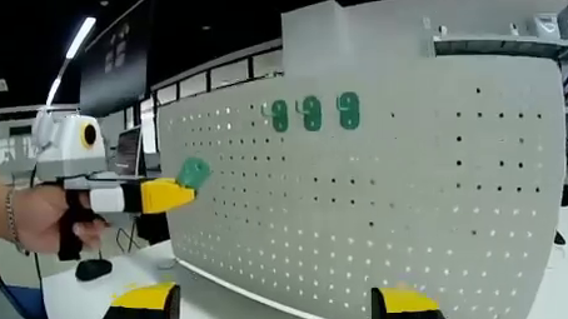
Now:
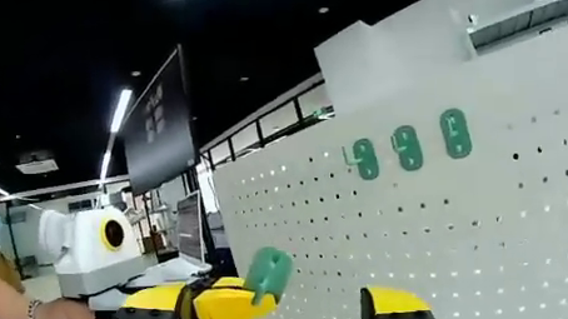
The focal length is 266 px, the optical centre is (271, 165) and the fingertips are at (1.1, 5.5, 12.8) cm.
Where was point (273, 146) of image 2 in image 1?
[213, 93]
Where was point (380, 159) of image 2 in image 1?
[290, 118]
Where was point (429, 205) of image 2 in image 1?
[325, 162]
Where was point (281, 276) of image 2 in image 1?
[201, 177]
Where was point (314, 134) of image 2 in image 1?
[246, 90]
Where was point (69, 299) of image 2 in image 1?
[46, 183]
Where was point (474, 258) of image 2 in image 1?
[366, 211]
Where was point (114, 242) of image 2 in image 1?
[89, 141]
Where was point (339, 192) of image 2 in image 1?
[256, 138]
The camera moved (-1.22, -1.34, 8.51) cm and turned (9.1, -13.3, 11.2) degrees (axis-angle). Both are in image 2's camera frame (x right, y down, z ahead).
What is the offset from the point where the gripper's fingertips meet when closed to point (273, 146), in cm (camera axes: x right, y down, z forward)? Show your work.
Same point in image 1: (213, 93)
Lens distortion: small
Corrected for the turn = (213, 93) rotated by (-9.1, 13.3, -11.2) degrees = (268, 144)
Shift in x = 268 - 273 = -5 px, too small to triangulate
Estimated depth ≈ 38.3 cm
Right of the camera = (x - centre x) · depth / focal length = (273 - 271) · 38.3 / 266 = 0.3 cm
Down from the camera = (y - centre y) · depth / focal length = (146 - 165) · 38.3 / 266 = -2.7 cm
From the fingertips = (right, down, depth) - fingertips = (0.3, -2.7, 38.3) - (1.1, 5.5, 12.8) = (-0.8, -8.2, 25.5) cm
If I closed now, would that point be between the fingertips? no
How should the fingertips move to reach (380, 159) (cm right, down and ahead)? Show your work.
Same point in image 1: (290, 118)
Lens distortion: too large to triangulate
Estimated depth ≈ 26.0 cm
Right of the camera ≈ 11.4 cm
Down from the camera ≈ -0.6 cm
From the fingertips = (right, down, depth) - fingertips = (11.4, -0.6, 26.0) - (1.1, 5.5, 12.8) = (10.3, -6.1, 13.2) cm
If I closed now, would that point be between the fingertips? no
